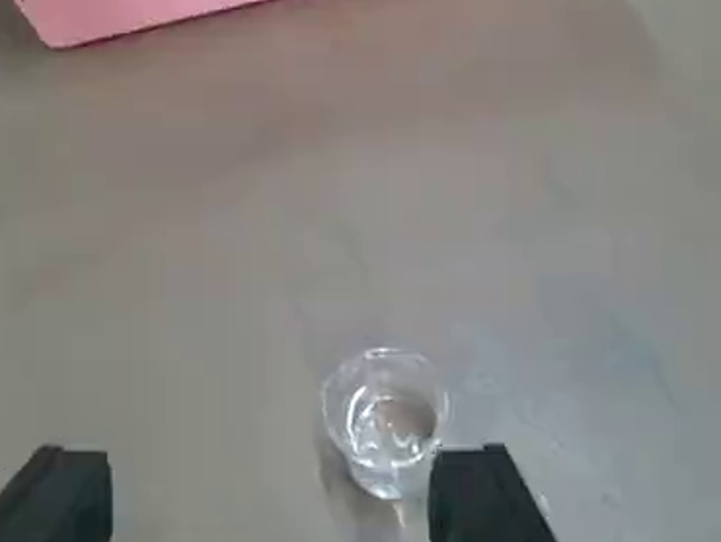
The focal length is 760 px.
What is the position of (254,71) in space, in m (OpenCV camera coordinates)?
(-0.055, -0.103, 0.383)

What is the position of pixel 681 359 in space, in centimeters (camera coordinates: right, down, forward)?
(11.8, 3.3, 28.7)

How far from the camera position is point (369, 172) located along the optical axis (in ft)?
1.12

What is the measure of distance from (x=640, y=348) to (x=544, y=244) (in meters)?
0.06

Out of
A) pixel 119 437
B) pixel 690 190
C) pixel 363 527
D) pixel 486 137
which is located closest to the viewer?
pixel 363 527

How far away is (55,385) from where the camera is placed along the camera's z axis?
0.30m

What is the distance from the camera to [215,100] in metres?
0.37

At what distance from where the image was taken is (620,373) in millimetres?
286

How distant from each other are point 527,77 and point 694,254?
11.6 centimetres

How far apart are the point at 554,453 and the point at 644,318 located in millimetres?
65

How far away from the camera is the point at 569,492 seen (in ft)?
0.87

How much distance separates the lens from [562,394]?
0.931 ft

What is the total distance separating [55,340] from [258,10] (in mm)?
209

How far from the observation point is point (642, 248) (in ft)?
1.02

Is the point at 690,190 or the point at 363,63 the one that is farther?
the point at 363,63

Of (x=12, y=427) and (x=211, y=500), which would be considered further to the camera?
(x=12, y=427)

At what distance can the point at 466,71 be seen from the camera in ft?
1.21

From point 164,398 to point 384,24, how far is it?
22.3cm

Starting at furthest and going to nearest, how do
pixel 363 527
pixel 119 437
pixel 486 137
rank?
1. pixel 486 137
2. pixel 119 437
3. pixel 363 527

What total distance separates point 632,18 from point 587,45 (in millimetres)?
31

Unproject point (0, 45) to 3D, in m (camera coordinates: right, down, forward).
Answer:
(-0.205, -0.128, 0.412)

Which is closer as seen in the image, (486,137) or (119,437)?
(119,437)

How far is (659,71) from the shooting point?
358mm
